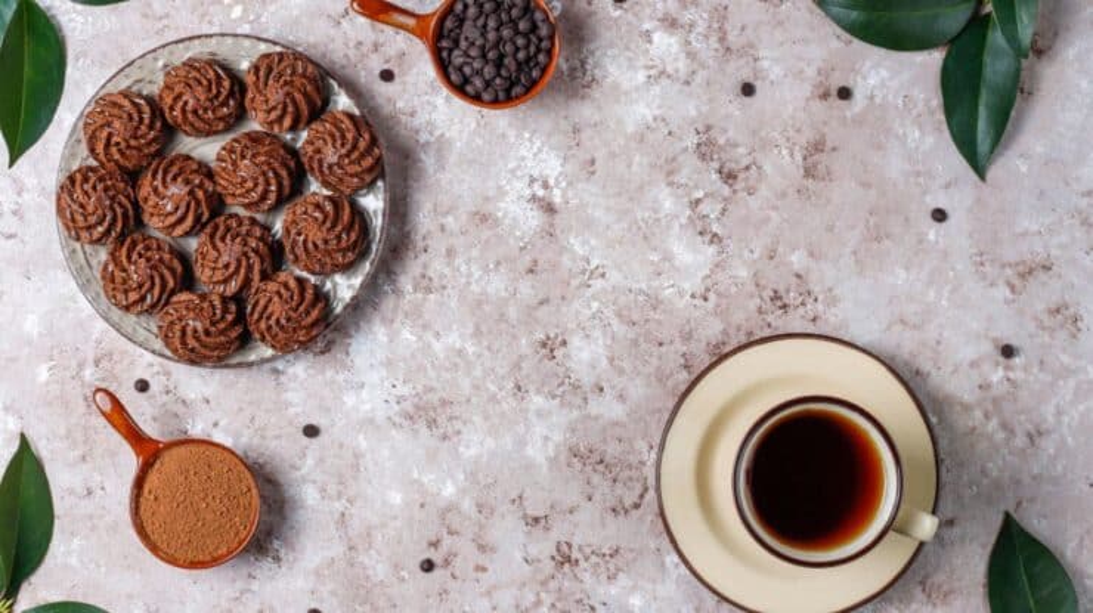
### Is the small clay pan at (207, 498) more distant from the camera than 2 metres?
no

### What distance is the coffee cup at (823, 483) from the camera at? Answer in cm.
It's roughly 89.3 centimetres from the lens.

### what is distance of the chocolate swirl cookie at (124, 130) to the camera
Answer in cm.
Close to 93.6 centimetres.

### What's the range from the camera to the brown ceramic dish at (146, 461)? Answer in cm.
Maybe 94.8 centimetres.

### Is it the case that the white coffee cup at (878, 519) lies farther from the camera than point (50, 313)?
no

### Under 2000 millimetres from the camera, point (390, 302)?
yes

